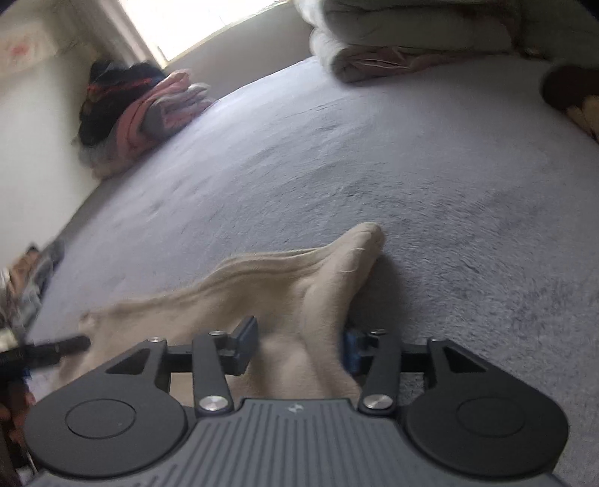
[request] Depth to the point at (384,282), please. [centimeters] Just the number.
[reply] 16.4
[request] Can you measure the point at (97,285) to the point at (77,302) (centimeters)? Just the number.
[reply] 6.6
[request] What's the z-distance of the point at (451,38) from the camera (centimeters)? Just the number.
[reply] 37.6
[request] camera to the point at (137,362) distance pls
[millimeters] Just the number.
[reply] 75
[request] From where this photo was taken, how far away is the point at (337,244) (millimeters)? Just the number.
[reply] 162
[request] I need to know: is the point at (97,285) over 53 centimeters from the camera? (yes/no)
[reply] no
